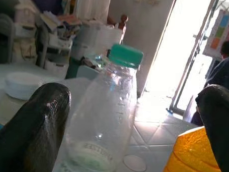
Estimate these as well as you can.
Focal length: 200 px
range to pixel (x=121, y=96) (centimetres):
18.5
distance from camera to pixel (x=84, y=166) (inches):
7.8
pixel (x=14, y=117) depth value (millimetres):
69
